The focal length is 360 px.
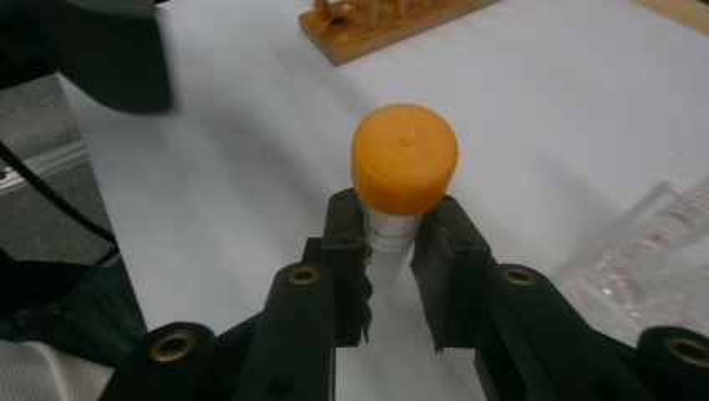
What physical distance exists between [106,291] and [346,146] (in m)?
0.219

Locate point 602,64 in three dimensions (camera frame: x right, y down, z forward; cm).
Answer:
(21.4, -11.7, 31.0)

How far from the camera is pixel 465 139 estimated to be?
26.8 centimetres

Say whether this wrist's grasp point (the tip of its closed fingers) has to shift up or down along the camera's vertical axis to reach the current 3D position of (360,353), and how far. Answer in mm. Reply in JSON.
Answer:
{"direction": "down", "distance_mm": 73}

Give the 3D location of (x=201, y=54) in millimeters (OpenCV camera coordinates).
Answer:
(-139, -133, 329)

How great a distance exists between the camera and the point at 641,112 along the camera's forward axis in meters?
0.278

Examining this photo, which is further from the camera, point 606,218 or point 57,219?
point 57,219

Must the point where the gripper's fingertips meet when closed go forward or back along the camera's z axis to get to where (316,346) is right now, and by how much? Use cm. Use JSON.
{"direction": "back", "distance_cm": 6.0}

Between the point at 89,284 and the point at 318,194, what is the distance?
206mm

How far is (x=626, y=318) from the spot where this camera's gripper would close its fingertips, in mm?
99

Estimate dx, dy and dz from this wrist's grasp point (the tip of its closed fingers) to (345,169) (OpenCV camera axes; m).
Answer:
(-0.015, -0.028, 0.142)

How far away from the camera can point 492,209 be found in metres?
0.235

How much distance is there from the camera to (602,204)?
23.5 cm

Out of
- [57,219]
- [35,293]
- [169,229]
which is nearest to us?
[169,229]

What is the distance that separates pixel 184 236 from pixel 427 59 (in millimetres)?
242

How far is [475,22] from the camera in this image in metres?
0.347

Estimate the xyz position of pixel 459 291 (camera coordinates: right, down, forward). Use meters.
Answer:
(0.022, 0.019, 0.075)

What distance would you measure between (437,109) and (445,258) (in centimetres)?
23.1

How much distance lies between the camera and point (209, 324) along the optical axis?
0.197 meters

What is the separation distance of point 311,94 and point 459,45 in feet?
0.470

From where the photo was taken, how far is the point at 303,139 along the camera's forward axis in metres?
0.270

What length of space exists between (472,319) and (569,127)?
0.251 meters

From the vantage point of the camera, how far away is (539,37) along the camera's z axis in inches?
13.08

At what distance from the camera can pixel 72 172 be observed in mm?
1089

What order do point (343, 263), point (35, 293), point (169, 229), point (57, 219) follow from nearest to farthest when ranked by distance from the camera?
point (343, 263)
point (169, 229)
point (35, 293)
point (57, 219)

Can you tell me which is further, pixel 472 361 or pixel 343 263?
pixel 472 361
